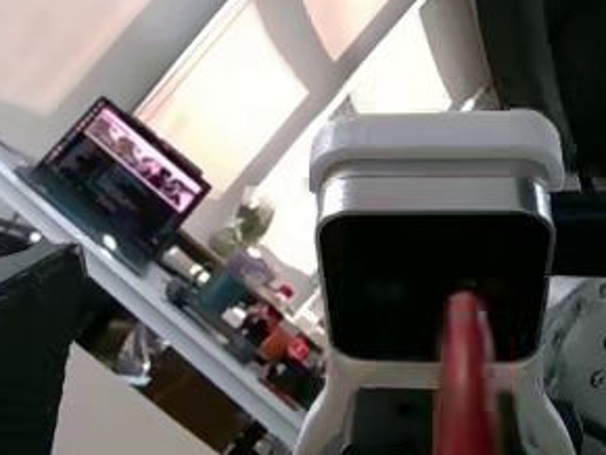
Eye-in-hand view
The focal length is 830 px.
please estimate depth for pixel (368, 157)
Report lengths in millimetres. 149
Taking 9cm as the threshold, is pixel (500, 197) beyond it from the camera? yep
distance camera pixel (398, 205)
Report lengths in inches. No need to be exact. 6
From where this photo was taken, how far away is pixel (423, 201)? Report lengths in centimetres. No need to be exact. 14
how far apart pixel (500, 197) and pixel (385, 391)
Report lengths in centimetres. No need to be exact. 5
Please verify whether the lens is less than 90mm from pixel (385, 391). nope
